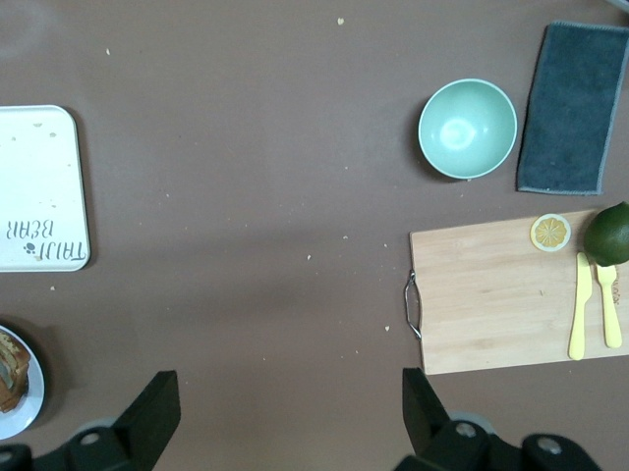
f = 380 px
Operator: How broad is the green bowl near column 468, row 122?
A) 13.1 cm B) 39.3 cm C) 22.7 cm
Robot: A
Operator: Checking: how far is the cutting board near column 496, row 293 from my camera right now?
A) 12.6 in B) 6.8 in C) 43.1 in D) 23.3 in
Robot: D
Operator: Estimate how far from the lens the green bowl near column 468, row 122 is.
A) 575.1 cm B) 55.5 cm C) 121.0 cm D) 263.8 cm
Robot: B
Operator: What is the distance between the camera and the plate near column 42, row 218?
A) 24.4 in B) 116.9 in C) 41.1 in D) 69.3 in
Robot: A
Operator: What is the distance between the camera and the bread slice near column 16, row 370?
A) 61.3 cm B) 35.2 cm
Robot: A
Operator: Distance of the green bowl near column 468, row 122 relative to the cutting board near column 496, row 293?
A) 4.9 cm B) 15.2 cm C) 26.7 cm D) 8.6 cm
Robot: C
